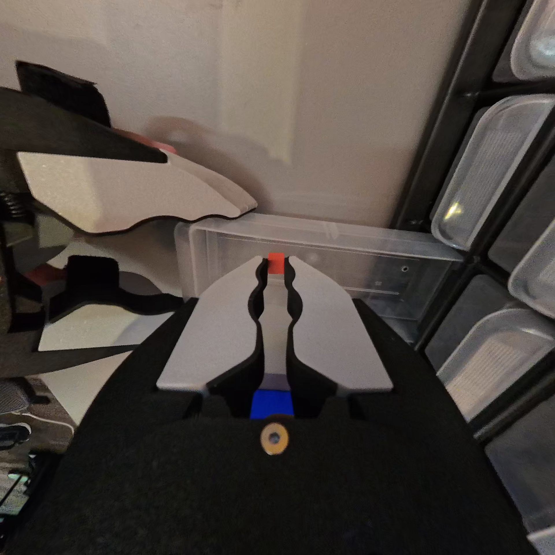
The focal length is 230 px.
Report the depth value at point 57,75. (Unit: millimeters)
Around 69 mm.
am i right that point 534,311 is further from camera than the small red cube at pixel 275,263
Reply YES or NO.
NO
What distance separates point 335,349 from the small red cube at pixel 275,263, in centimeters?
Estimated: 7.3 cm.
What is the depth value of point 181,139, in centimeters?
About 13.5 cm from the camera.
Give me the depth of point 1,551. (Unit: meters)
It's 1.753 m away.
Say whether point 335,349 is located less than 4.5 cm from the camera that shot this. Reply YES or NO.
NO
